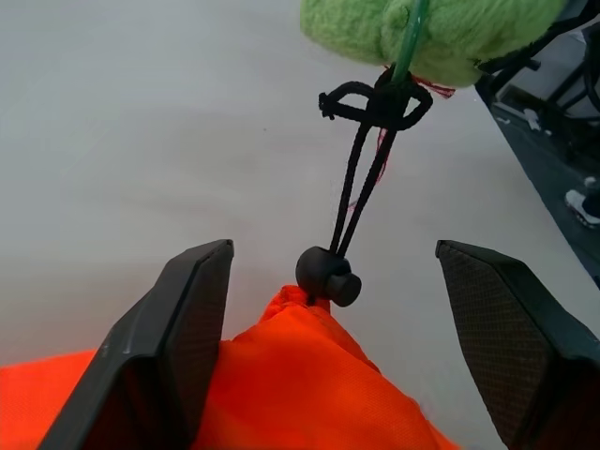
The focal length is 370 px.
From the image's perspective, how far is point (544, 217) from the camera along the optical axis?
237 mm

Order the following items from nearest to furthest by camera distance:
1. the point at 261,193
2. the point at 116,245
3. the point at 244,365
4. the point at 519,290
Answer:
the point at 519,290 < the point at 244,365 < the point at 116,245 < the point at 261,193

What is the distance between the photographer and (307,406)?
90 mm

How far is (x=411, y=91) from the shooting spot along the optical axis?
92 millimetres

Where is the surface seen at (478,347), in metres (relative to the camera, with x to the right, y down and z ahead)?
(0.039, 0.027, 0.081)

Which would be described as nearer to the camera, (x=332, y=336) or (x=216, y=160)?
(x=332, y=336)

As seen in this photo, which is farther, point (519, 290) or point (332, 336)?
point (332, 336)

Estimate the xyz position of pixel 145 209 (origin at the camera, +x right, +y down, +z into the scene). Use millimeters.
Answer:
(-55, -6, 132)

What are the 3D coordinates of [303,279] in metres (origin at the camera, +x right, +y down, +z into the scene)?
(0.001, 0.015, 0.103)

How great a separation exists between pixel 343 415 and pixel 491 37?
96mm

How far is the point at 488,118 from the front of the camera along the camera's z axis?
30.5 cm

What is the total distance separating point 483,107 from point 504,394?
0.302 meters

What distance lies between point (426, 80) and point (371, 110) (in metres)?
0.017

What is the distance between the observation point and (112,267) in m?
0.113

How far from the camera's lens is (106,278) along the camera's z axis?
11.0cm

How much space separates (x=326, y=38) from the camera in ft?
0.322

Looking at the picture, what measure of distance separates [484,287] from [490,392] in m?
0.022

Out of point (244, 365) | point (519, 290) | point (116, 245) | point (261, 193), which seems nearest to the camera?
point (519, 290)

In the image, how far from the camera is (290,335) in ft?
0.317

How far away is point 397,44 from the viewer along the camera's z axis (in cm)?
8.7

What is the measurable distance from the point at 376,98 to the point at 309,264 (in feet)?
0.155

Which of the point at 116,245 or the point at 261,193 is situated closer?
the point at 116,245
